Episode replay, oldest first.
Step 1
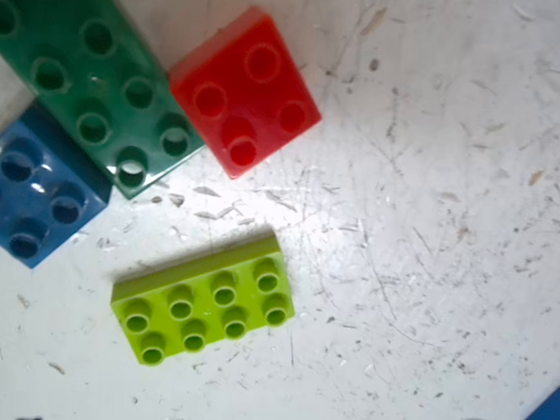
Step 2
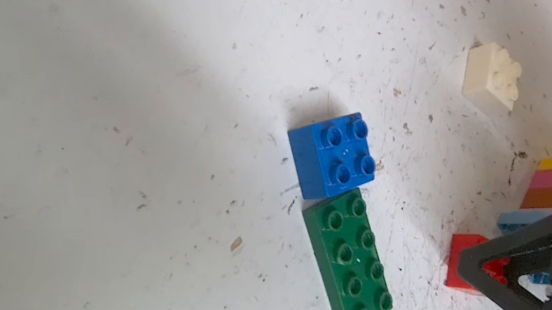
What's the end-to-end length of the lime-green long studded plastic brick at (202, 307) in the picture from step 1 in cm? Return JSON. {"result_cm": 6.0}
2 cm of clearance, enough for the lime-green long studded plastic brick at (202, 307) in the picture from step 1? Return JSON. {"result": false}
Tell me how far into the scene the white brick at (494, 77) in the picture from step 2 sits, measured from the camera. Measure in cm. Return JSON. {"result_cm": 29.6}
